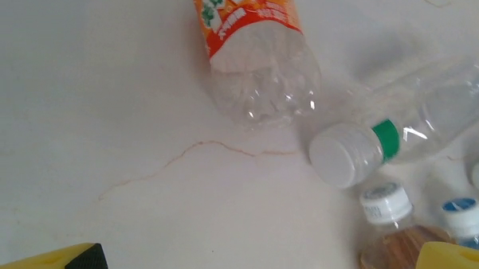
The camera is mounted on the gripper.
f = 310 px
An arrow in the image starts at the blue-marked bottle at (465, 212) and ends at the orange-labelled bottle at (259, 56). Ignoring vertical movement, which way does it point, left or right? left
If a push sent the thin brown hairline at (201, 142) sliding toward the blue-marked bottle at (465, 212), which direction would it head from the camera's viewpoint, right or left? right
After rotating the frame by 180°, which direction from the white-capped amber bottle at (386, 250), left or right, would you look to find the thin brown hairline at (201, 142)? right
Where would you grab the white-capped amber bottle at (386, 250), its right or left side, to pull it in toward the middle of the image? left
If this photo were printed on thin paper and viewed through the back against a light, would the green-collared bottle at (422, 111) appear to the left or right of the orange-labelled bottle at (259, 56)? left
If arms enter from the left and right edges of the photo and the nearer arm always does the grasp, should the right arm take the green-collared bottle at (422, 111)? yes
